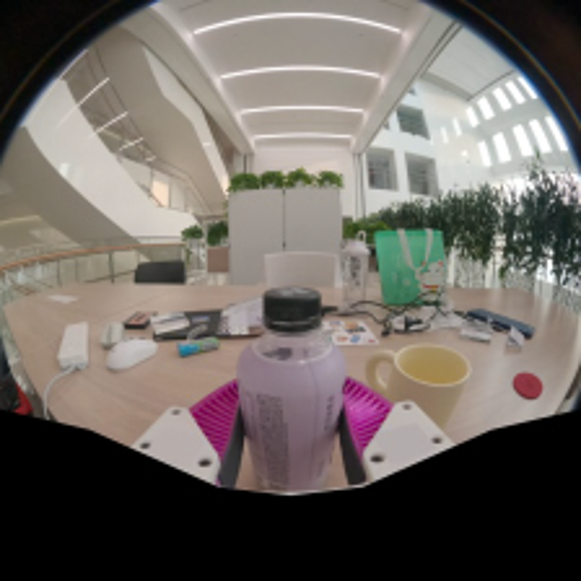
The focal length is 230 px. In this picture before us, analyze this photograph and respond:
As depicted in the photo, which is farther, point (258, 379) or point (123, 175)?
point (123, 175)

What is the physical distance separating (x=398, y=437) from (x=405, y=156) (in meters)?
7.611

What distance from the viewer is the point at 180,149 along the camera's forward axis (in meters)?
4.341

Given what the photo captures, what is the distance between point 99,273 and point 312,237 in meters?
3.339

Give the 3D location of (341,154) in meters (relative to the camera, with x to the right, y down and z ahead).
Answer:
(1.742, -4.787, 6.883)

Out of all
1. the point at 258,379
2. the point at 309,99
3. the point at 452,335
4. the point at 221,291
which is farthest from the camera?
the point at 309,99

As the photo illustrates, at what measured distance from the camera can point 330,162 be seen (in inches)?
274.68

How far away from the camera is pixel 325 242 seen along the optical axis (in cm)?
292.1

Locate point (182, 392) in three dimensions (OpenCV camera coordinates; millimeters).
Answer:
(-155, 147, 270)

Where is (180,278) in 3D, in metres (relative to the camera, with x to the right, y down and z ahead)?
(-0.800, -0.075, 1.487)

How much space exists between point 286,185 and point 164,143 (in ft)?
12.716

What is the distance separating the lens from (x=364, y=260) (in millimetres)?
688

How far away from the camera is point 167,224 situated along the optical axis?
4.021m

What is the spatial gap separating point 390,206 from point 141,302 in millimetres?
4860

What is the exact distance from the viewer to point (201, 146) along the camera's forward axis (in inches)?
174.29

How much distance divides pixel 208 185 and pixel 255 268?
14.199ft

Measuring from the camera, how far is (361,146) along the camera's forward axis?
6.329m

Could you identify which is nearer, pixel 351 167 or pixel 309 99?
pixel 309 99

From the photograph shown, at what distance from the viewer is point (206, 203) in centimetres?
645.2

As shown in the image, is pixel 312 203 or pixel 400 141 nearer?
pixel 312 203

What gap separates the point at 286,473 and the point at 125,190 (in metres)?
4.006

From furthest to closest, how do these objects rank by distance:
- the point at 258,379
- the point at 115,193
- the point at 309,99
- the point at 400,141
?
the point at 400,141 → the point at 309,99 → the point at 115,193 → the point at 258,379

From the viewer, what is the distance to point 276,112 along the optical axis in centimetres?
498.8
